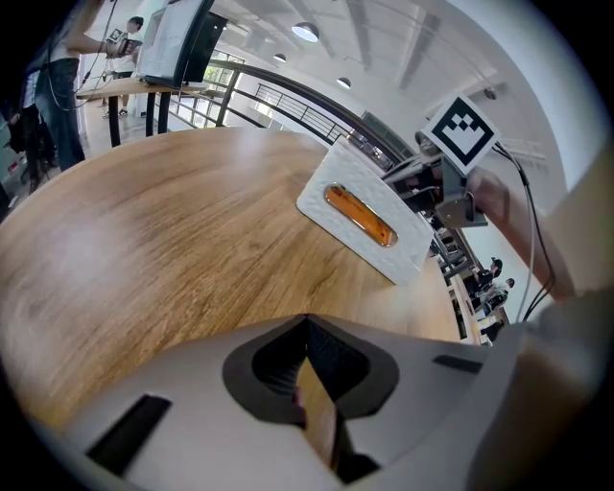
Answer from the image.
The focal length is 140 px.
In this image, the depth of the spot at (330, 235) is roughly 215 millimetres.
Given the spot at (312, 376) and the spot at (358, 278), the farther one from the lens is the spot at (358, 278).
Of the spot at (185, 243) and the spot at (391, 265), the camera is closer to the spot at (185, 243).
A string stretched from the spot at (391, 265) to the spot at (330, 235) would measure 115 millimetres.
